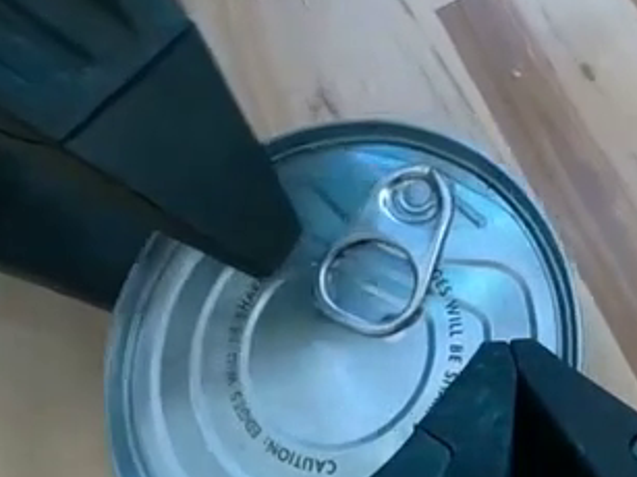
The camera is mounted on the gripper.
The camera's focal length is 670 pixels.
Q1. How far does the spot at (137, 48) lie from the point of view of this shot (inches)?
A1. 3.8 inches

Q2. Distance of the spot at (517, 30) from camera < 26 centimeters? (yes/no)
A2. yes

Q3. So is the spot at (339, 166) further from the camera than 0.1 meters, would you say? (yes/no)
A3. yes

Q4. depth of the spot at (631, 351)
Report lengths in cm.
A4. 10.3 centimeters

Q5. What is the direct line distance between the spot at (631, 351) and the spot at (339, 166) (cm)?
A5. 6.1 centimeters

